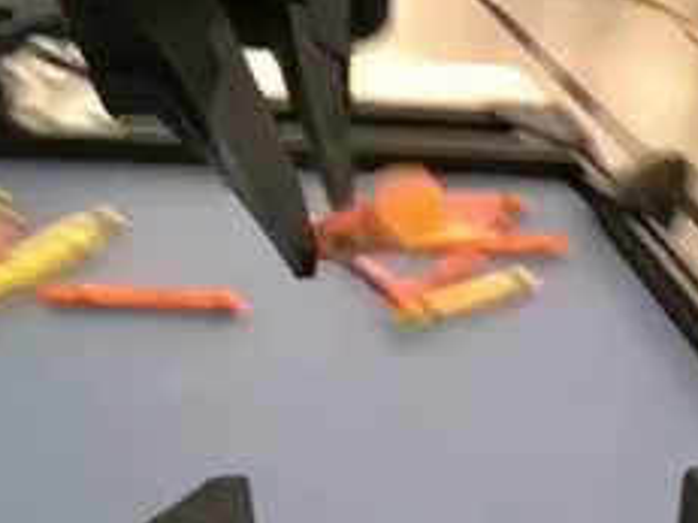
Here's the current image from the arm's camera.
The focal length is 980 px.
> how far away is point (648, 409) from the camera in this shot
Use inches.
17.0 inches
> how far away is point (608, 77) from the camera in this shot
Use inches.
134.7 inches
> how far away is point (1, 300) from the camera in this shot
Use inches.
17.3 inches
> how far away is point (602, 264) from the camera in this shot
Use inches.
21.3 inches
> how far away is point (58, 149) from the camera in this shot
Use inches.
21.9 inches
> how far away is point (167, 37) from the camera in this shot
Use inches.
7.9 inches
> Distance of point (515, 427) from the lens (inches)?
16.1 inches
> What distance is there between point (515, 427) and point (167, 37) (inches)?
10.2 inches
